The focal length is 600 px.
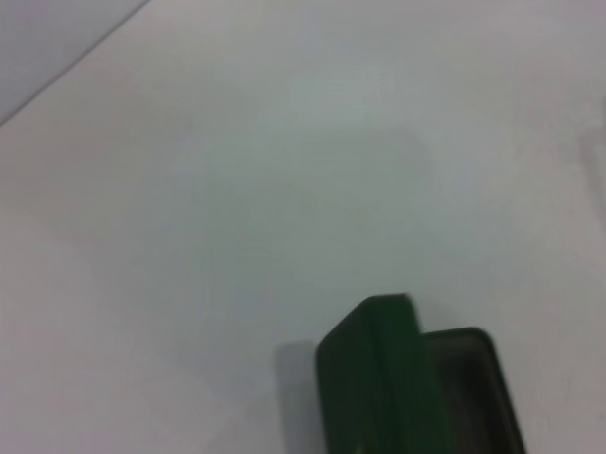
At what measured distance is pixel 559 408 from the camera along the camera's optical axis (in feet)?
0.879

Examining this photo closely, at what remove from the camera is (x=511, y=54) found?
35.7 centimetres

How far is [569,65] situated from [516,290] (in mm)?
150

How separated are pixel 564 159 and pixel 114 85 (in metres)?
0.248

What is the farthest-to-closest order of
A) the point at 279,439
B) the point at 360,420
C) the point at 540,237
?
the point at 540,237, the point at 279,439, the point at 360,420

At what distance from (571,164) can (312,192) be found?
14.0 centimetres

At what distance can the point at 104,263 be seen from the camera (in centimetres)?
28.8

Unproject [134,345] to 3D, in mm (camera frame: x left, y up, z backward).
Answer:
(77, -54, -271)

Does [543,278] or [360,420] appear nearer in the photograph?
[360,420]

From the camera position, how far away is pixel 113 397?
260mm

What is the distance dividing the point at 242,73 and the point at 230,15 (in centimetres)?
4.3

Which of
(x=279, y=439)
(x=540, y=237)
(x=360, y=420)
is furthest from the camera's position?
(x=540, y=237)

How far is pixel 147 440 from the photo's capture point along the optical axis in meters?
0.253

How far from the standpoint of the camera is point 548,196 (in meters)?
0.316

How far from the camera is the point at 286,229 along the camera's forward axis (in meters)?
0.300

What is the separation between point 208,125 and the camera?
325 millimetres

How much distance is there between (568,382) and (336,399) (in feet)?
0.374

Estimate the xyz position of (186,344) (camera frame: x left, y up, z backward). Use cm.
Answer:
(5.3, -5.4, -27.2)

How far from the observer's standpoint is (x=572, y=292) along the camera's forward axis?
293 mm

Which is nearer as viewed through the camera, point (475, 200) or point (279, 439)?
point (279, 439)

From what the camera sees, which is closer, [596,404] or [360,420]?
[360,420]

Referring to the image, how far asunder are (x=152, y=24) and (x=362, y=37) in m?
0.124

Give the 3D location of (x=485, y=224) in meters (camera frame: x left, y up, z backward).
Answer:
(-0.093, 0.001, -0.307)
